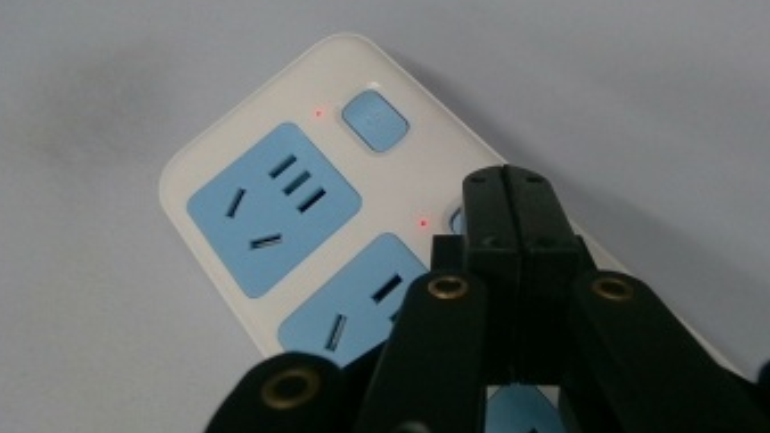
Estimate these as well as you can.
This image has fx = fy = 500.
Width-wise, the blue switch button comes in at 1.1 cm.
